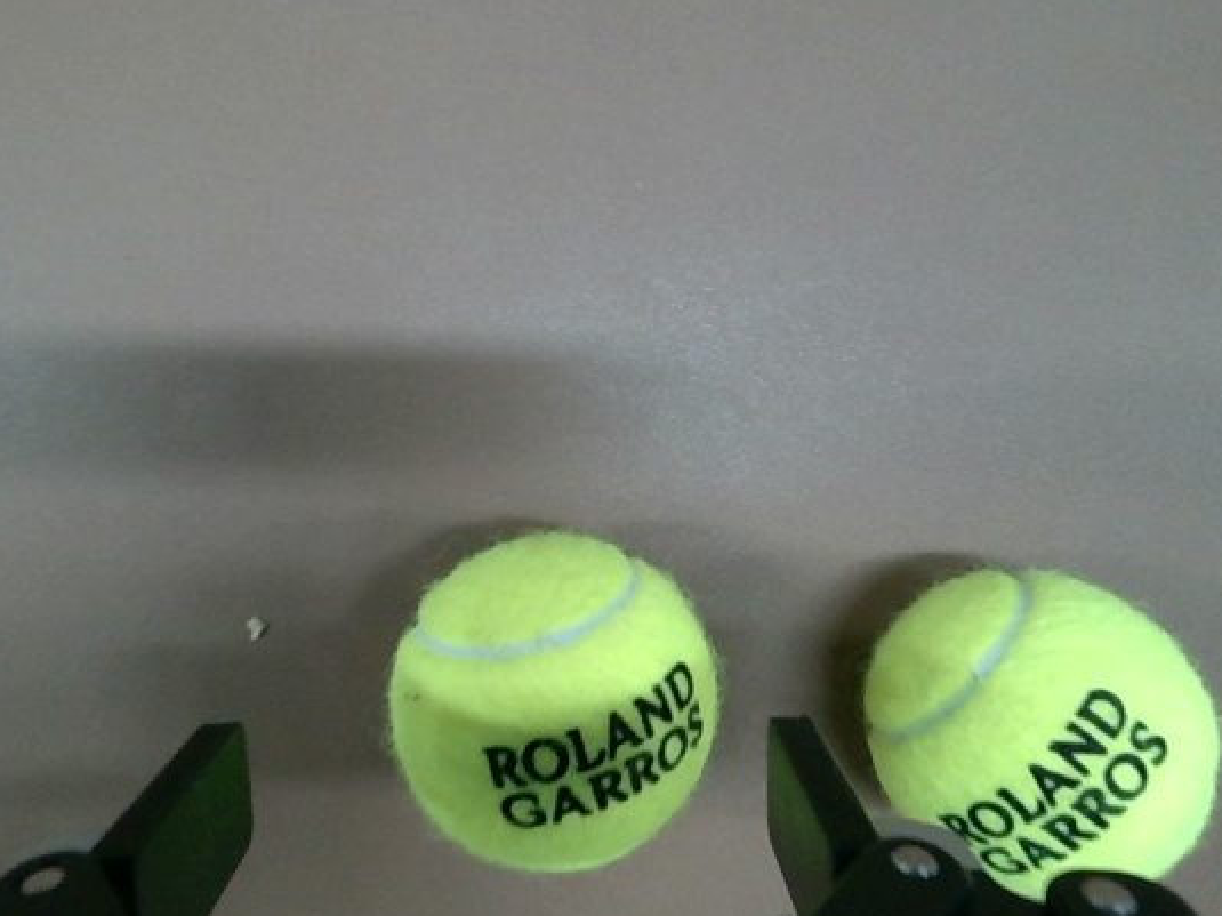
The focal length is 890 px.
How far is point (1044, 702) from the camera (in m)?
0.168
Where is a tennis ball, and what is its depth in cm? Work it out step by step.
Position in the image: (553, 684)
Edge pixels: (477, 855), (627, 555)
Size in the image = √((627 - 477)² + (855 - 555)²) = 335 px
Actual size ≈ 6.5 cm
Distance = focal length × actual size / size in the image = 890 × 6.5 / 335 = 17.3 cm
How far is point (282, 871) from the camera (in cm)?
21.7
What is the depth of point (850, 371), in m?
0.221
